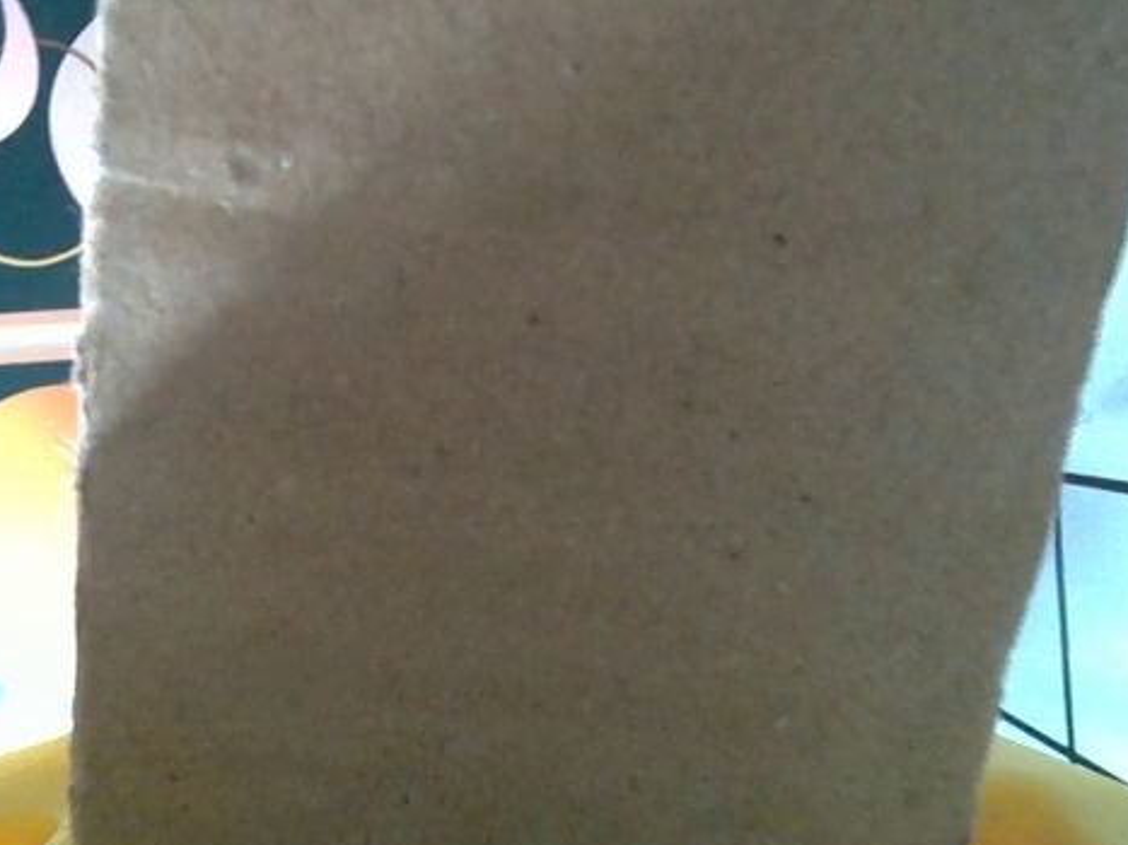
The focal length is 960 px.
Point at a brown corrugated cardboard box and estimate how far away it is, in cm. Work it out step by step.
Pixel: (614, 208)
Endpoints: (83, 379), (1078, 379)
Size in pixels = 1078 − 83 = 995 px
Real size ≈ 5.8 cm
Distance = focal length × real size ÷ size in pixels = 960 × 5.8 ÷ 995 = 5.6 cm
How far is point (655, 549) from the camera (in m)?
0.056
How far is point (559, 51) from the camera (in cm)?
5.4
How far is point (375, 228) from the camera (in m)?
0.055
